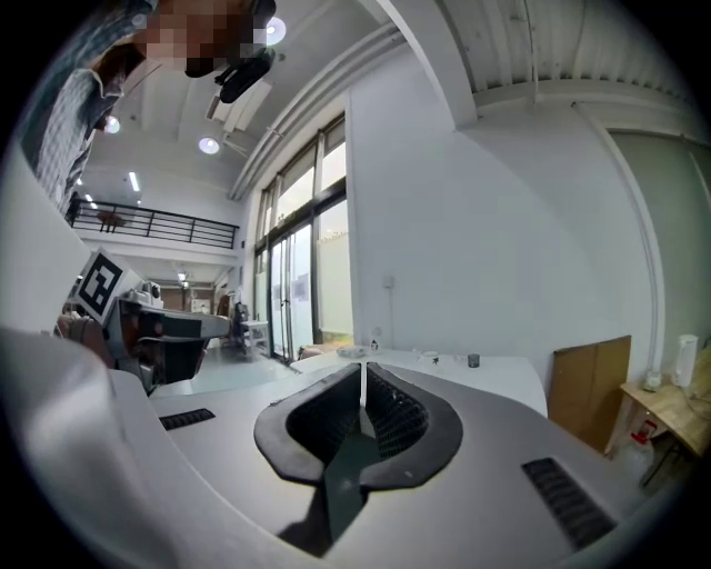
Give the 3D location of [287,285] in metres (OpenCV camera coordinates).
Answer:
(-1.268, 0.042, 2.771)

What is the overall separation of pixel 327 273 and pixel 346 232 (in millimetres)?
595

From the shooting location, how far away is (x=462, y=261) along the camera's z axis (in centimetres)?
96.0

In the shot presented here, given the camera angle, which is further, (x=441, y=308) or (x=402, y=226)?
(x=402, y=226)

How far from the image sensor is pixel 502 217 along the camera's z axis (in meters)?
0.807

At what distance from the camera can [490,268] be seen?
2.802 feet

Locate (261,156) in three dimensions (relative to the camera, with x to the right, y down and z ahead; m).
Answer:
(-2.506, -3.221, 3.294)

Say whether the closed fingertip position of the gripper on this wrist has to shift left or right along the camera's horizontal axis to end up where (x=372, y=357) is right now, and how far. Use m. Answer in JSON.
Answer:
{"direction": "right", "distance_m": 0.085}

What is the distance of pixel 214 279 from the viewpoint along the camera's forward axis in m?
4.544

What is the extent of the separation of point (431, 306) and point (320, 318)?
1573 mm

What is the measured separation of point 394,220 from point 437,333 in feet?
2.955

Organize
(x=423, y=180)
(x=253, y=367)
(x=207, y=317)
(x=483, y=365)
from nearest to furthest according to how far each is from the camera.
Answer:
(x=207, y=317) → (x=483, y=365) → (x=423, y=180) → (x=253, y=367)

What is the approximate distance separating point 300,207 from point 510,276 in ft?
9.526

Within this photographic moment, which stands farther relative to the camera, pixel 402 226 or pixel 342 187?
pixel 342 187

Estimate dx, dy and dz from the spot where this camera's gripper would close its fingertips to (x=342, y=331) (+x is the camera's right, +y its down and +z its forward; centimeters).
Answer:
(-20.3, 53.8, 185.4)

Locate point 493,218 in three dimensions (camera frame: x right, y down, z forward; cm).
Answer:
(83.0, -40.0, 84.2)

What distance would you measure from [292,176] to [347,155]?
224.7 centimetres

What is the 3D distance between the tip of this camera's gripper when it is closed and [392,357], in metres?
0.963

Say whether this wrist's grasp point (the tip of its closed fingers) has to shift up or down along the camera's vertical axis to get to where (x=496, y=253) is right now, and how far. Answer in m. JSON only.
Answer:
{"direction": "up", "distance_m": 0.225}

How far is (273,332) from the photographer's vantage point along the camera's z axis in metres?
3.071

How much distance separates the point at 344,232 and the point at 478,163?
61.64 inches

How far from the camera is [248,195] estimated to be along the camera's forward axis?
438.4 cm

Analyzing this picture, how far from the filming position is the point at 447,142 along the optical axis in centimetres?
100.4

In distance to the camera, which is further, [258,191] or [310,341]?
[258,191]

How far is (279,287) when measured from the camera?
2965mm

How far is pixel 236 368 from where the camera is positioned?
7.983 feet

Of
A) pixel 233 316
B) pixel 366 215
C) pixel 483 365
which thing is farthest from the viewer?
pixel 233 316
